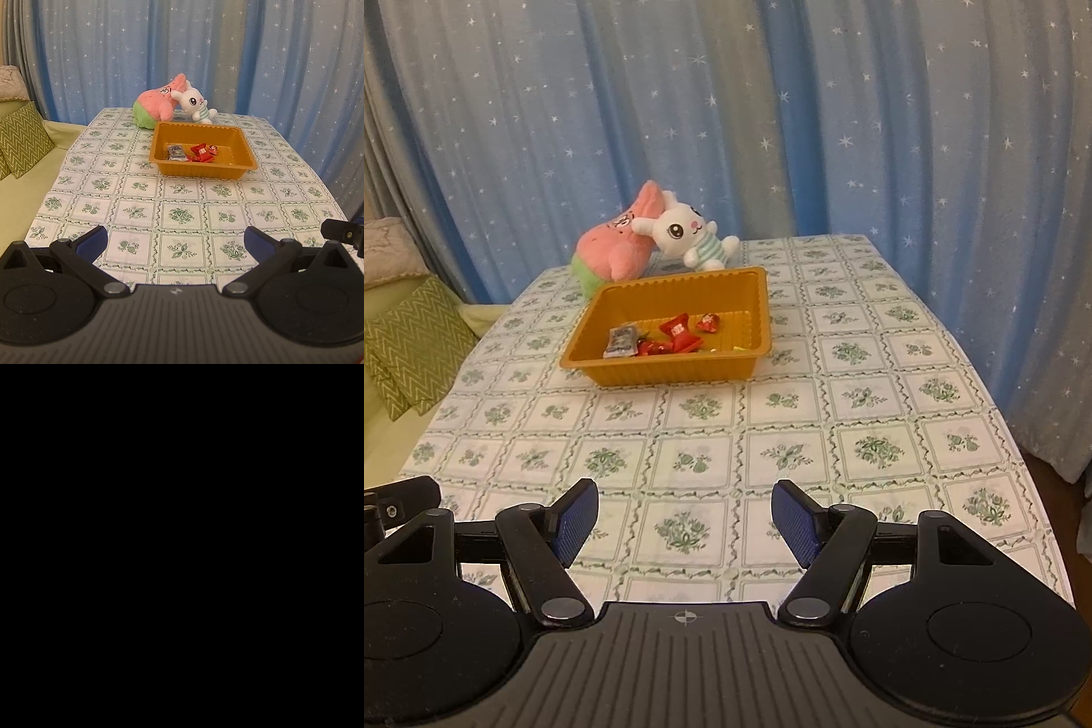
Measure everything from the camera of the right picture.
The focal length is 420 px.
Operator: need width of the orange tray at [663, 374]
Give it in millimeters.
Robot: 271
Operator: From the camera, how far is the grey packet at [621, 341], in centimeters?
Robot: 56.2
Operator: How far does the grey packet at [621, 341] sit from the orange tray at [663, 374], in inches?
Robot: 3.2
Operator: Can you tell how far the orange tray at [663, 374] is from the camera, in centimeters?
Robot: 53.6
